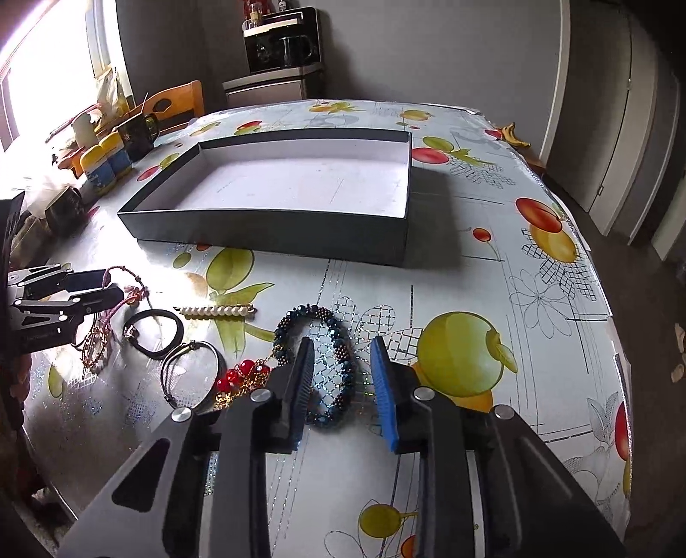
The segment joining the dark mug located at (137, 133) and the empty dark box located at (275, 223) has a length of 0.623 m.
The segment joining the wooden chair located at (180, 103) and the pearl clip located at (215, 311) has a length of 0.883 m.
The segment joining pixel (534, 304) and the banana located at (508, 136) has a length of 1.111 m.
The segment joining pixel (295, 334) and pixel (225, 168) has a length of 0.275 m.
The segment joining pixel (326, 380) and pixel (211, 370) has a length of 0.071 m.
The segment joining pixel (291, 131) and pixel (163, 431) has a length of 0.319 m.
